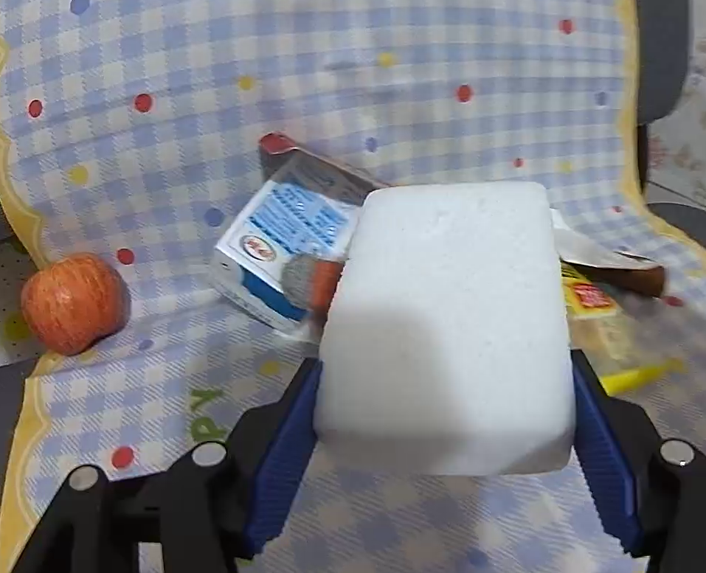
Q1. Tell me the distance between the white foam block at (444, 318) and the point at (443, 539). A rough figure will do.
A1. It comes to 11cm.

Q2. Give me the depth of the point at (443, 539). A rough figure will do.
A2. Close to 17cm.

Q3. How far away from the viewer does the white foam block at (444, 318) sit? A rough figure will do.
A3. Looks like 12cm.

Q4. From the camera's point of view, how much farther is the point at (606, 71) than the point at (486, 485)? A rough figure will do.
A4. It's 17cm farther away.

Q5. How far is the point at (486, 485) away from the point at (302, 428)? A rough figure will do.
A5. approx 13cm

Q6. How far is the point at (141, 327) from where the picture was taken? A rough figure will do.
A6. I'd say 32cm.

Q7. Which sits further from the lens, the point at (207, 63) or the point at (302, 428)?
A7. Looks like the point at (207, 63).

